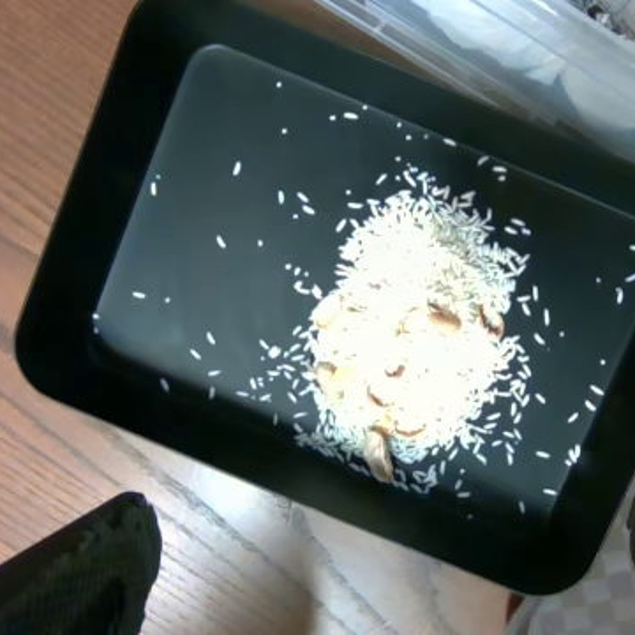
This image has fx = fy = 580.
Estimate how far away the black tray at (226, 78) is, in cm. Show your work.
True span: about 19.2 cm
Edge pixels: (287, 495), (449, 92)
Span in the image = sqrt((449 - 287)^2 + (495 - 92)^2) = 434 px
Distance from the camera = focal length * true span / span in the image = 580 * 19.2 / 434 = 25.7 cm
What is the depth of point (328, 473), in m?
0.280
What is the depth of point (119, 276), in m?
0.283
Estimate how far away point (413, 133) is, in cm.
27.3
